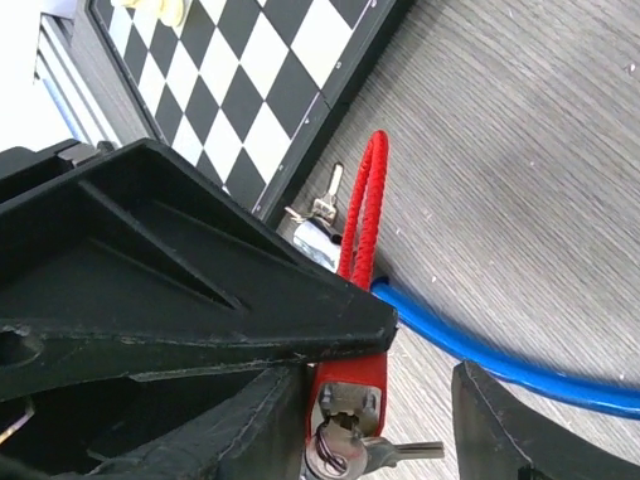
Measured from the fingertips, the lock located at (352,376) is 2 cm away.
